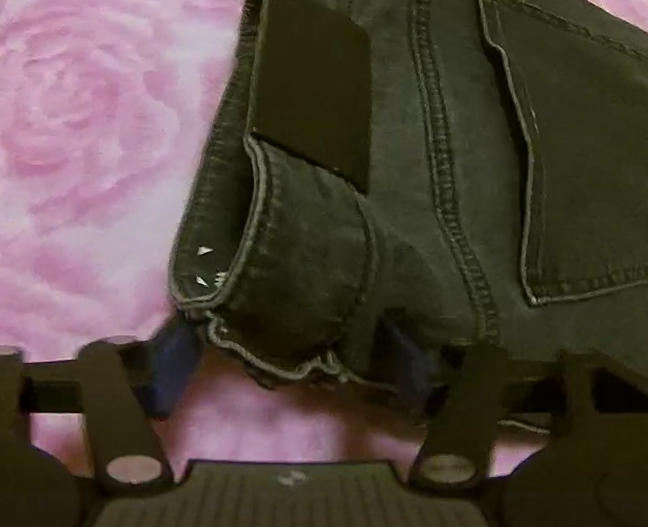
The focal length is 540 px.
### So how far is pixel (459, 407) from pixel (355, 423)? Report lengths in inches. Leave out the unit.
4.4

### So how far is pixel (18, 87) from pixel (602, 302)? Report lengths in inches. Leave out the unit.
10.6

### So how far is pixel (144, 34) from pixel (370, 418)? Report lengths in inches. Leave out the unit.
7.5

### For this image, determine the depth of pixel (459, 407). Report lengths in inches. Leave out the unit.
3.2

### How much larger is the depth of pixel (144, 34) than that of pixel (370, 418)? Report lengths in inches. Leave out the unit.
1.2

### What distance is pixel (189, 436) from the camera at? Report lengths in inches. Leave out the unit.
6.9

